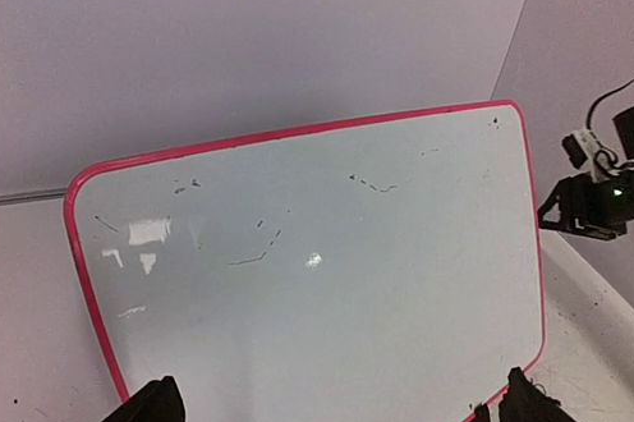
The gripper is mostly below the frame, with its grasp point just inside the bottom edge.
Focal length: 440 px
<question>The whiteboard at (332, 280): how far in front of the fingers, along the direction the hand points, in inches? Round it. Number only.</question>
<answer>7</answer>
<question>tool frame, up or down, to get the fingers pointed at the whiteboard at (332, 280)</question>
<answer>down</answer>
